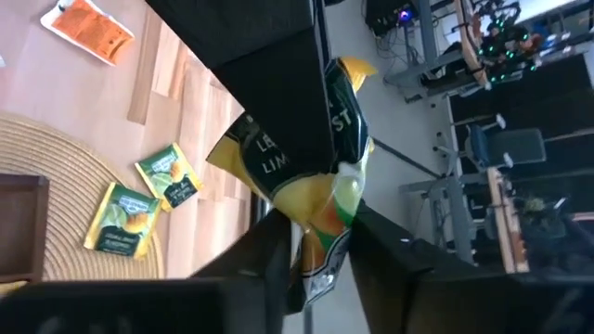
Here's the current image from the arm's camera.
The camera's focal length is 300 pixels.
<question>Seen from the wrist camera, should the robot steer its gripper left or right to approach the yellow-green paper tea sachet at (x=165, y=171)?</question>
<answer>left</answer>
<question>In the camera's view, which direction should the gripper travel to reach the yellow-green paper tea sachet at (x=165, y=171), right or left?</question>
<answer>left</answer>
